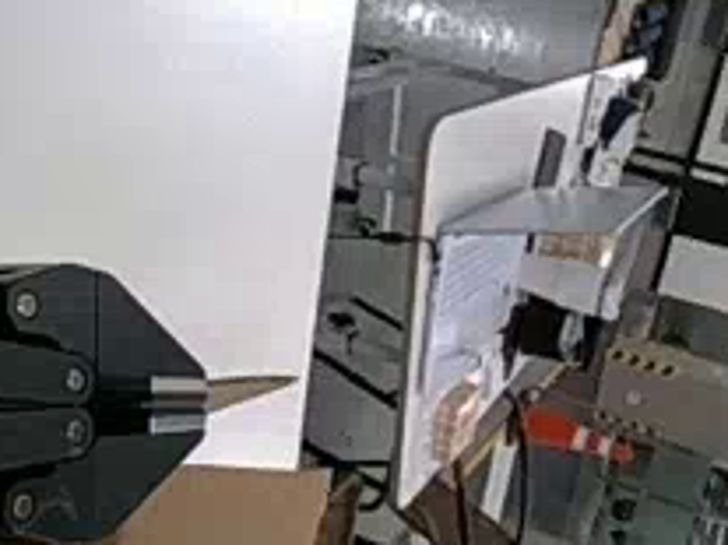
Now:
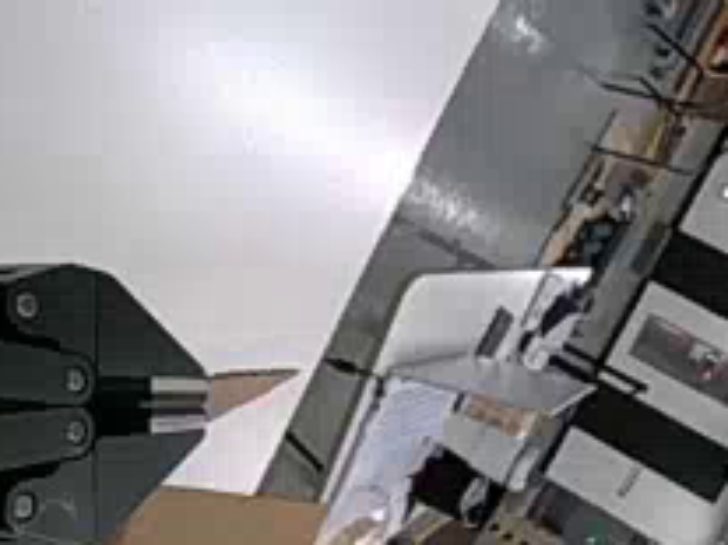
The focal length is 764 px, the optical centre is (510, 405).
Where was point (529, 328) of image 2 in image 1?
[588, 143]
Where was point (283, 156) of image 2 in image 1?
[179, 20]
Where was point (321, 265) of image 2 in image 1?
[285, 137]
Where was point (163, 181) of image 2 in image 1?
[36, 90]
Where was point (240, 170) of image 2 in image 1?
[132, 51]
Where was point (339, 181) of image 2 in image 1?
[267, 32]
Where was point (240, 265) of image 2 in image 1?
[182, 163]
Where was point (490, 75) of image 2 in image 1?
out of view
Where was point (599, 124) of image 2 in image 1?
out of view
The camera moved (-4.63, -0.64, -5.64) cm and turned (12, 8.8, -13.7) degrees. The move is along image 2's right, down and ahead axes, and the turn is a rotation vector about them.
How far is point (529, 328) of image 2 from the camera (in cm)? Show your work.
Match in image 1: (588, 143)
Lens distortion: small
Corrected for the turn = (588, 143) rotated by (-12, -8.8, 13.7) degrees = (508, 323)
Parallax in x = 508 - 529 = -21 px
Pixels from centre = 508 - 510 = -2 px
Depth = (focal length · move right - pixels from centre · move ahead) / parallax = (764 · (-4.63) - (-2) · (-5.64)) / (-21) = (-3537.32 - 11.28) / (-21) = -3548.6 / (-21) = 169.0 cm
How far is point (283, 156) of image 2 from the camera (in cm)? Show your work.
Match in image 1: (179, 20)
Lens distortion: small
Corrected for the turn = (179, 20) rotated by (-12, -8.8, 13.7) degrees = (151, 107)
Parallax in x = 151 - 283 = -132 px
Pixels from centre = 151 - 510 = -359 px
Depth = (focal length · move right - pixels from centre · move ahead) / parallax = (764 · (-4.63) - (-359) · (-5.64)) / (-132) = (-3537.32 - 2024.76) / (-132) = -5562.08 / (-132) = 42.1 cm
